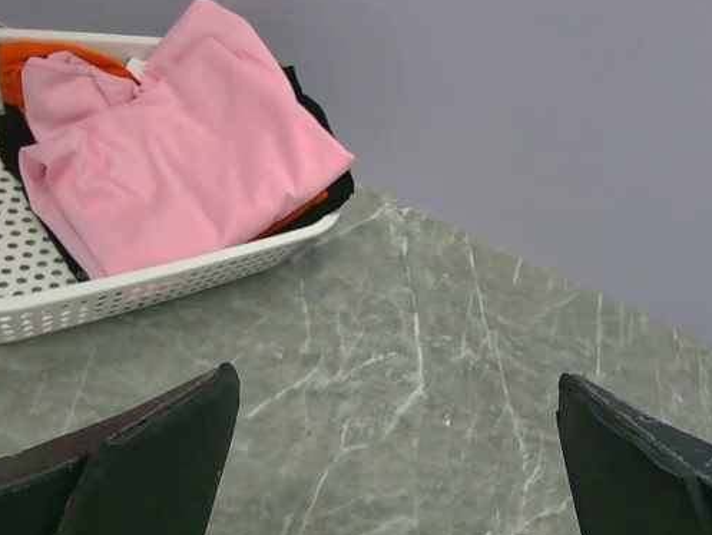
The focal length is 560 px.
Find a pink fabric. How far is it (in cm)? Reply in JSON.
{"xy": [172, 168], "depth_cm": 47.0}
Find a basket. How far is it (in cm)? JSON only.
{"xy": [20, 304], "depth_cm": 32.5}
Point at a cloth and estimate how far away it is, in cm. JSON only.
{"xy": [13, 53], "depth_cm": 42.6}
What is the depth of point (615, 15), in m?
0.534
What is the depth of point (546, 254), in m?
0.781
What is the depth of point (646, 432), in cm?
10.0
